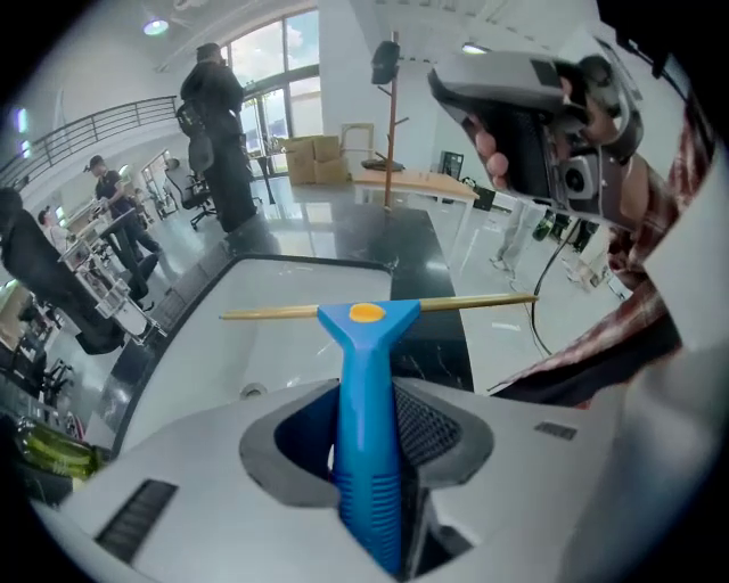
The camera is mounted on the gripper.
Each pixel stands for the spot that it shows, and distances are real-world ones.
What is the distance between pixel (456, 382) and pixel (272, 255), measured point to point? ~13.8 in
Where along the depth axis is pixel (384, 228), counting from the camera? ~14.3 in
How much more distant than pixel (456, 382) is pixel (401, 232)? ~7.9 in
How far is pixel (329, 226) from me, looking through this camera? ~14.9 in
Please tell me the depth of pixel (322, 167) as seen from the camera. ~121.4 in
Length of the straight line joining pixel (322, 167) and pixel (329, 226)? ~147.5 in
